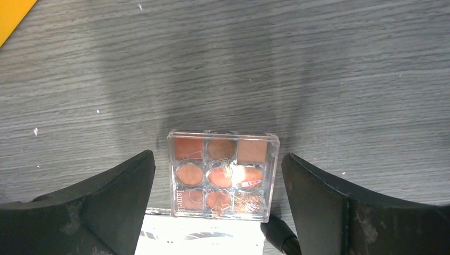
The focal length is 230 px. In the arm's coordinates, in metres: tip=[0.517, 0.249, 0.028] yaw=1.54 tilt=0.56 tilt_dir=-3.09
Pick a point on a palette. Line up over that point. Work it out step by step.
Palette: pixel (222, 161)
Where the gripper would land: (218, 155)
Error right in the image: about 0.003 m
Error up in the image: about -0.005 m
Image right, in the arm's axes = (cos(yaw), sin(yaw)) = (cos(1.54), sin(1.54)) = (0.031, 1.000)
Image up, in the arm's axes = (-sin(yaw), cos(yaw)) = (-1.000, 0.031)
Move = error right * image right + error up * image up = 0.003 * (0.031, 1.000) + (-0.005) * (-1.000, 0.031) = (0.005, 0.003) m
Goal = tip + move = (0.517, 0.249) + (0.005, 0.003) = (0.522, 0.252) m
Distance to move = sqrt(0.005^2 + 0.003^2) = 0.006 m
Lined up to begin with (within 0.02 m)? 0.006 < 0.02, so yes
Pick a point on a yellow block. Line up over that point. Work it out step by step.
Yellow block: pixel (16, 10)
Where the gripper would land: (218, 155)
Error right in the image: about -0.105 m
Error up in the image: about 0.086 m
Image right, in the arm's axes = (cos(yaw), sin(yaw)) = (cos(1.54), sin(1.54)) = (0.031, 1.000)
Image up, in the arm's axes = (-sin(yaw), cos(yaw)) = (-1.000, 0.031)
Move = error right * image right + error up * image up = -0.105 * (0.031, 1.000) + 0.086 * (-1.000, 0.031) = (-0.089, -0.102) m
Goal = tip + move = (0.517, 0.249) + (-0.089, -0.102) = (0.428, 0.147) m
Distance to move = sqrt((-0.089)^2 + (-0.102)^2) = 0.135 m
Lined up to begin with (within 0.02 m)? 0.135 >= 0.02, so no
